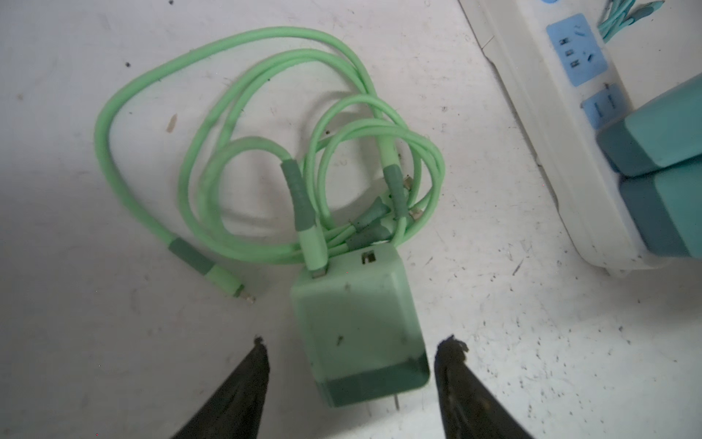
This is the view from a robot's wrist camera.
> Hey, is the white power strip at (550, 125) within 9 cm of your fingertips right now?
No.
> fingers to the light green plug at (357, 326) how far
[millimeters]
22 mm.
